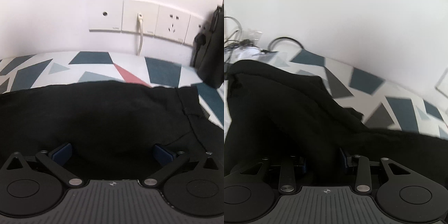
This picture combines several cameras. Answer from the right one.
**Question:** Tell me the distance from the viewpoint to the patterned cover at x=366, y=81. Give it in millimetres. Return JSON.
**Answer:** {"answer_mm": 342}

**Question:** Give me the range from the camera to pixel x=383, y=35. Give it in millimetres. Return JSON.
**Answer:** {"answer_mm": 294}

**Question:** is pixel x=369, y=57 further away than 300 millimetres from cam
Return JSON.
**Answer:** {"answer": true}

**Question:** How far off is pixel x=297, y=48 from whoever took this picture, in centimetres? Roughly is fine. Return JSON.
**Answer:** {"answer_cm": 38}

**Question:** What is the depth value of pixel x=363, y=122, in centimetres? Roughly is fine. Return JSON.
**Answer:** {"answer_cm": 24}

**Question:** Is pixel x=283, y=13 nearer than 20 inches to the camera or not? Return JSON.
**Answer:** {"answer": true}

